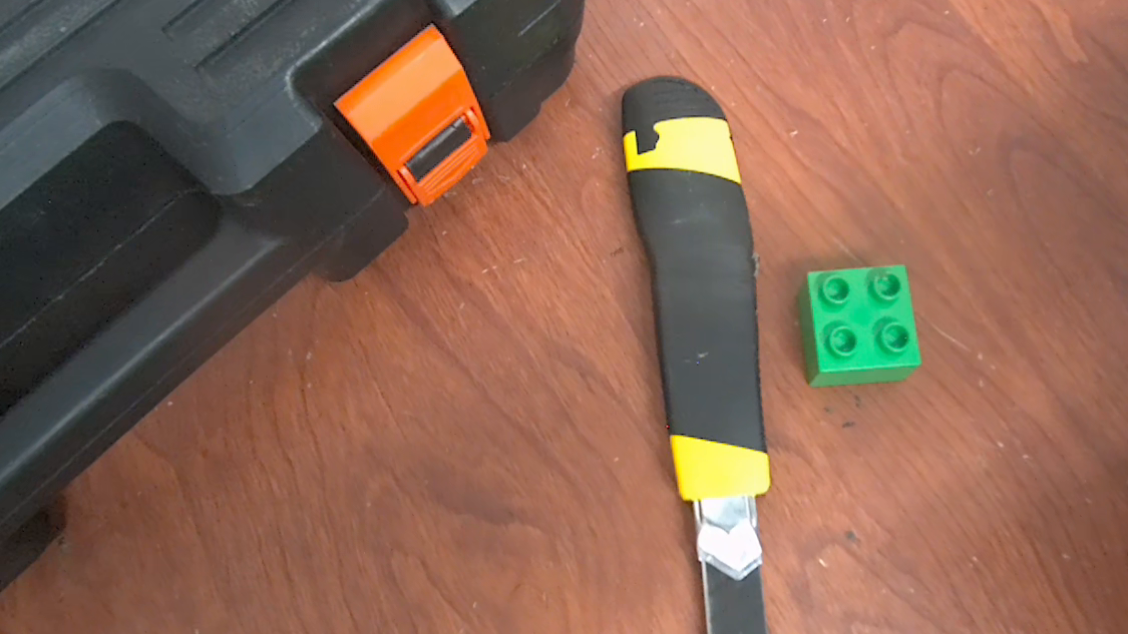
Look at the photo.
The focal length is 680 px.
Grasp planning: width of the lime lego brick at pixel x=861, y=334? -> 3.5 cm.
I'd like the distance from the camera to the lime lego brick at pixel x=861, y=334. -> 21.4 cm.
